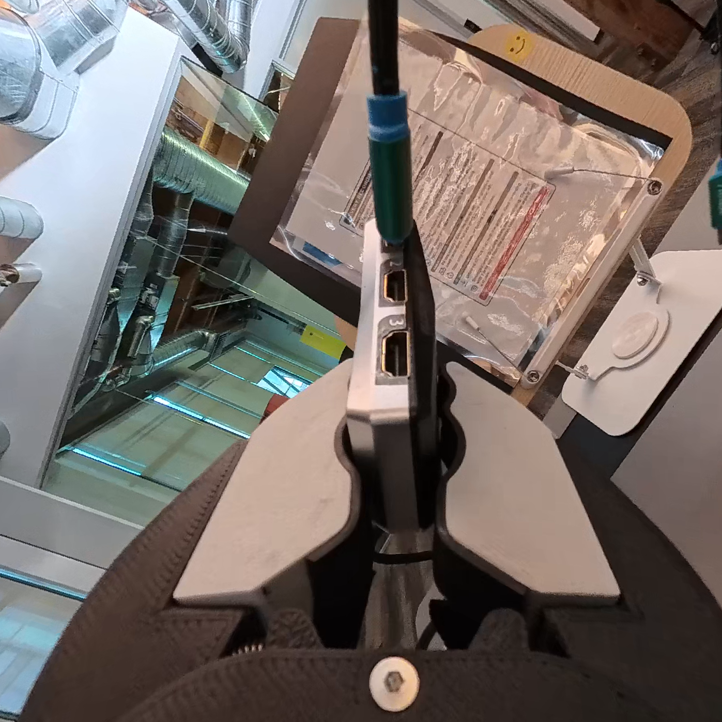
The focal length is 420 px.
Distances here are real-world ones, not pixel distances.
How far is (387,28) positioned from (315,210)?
1.276 ft

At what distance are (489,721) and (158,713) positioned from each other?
0.124 feet

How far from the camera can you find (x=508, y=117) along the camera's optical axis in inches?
15.66

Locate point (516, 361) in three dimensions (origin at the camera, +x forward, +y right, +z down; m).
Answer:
(0.402, 0.159, 0.003)

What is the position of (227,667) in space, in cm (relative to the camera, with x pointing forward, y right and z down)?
(5.1, -1.6, 3.8)

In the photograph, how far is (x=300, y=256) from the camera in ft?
1.55

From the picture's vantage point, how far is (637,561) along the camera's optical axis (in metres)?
0.06

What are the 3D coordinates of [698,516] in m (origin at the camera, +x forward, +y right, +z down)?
(0.300, 0.278, 0.129)

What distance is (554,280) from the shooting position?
1.270 ft

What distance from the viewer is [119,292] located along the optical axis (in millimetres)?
3520

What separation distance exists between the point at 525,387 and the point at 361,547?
1.200ft

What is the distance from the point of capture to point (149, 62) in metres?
2.48

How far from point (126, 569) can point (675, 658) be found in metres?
0.08

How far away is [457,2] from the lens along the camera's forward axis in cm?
351.5

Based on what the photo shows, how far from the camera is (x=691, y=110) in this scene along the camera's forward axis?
1.92 meters

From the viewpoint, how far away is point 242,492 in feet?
0.27
